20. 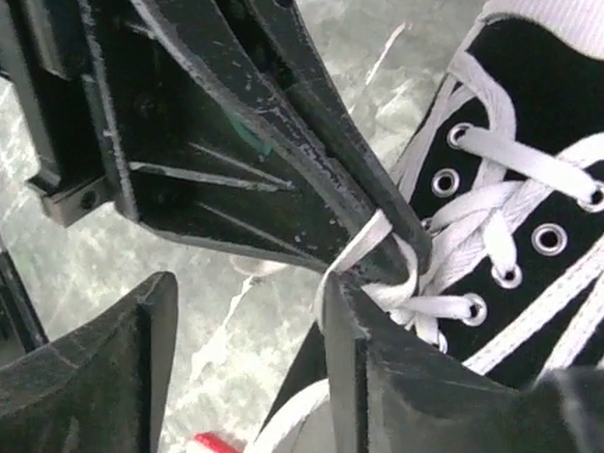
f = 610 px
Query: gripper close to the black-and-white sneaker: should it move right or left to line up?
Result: right
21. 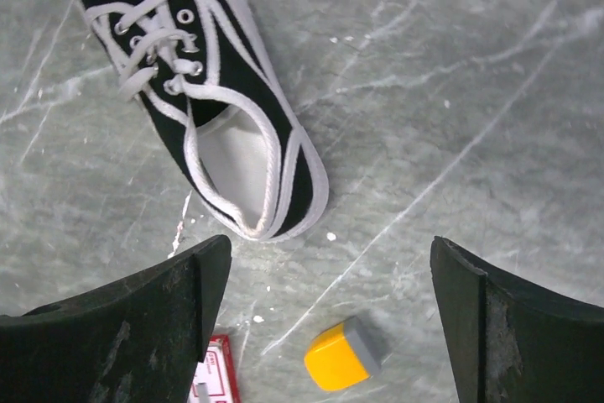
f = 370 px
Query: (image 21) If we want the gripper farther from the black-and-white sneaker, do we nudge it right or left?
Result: right
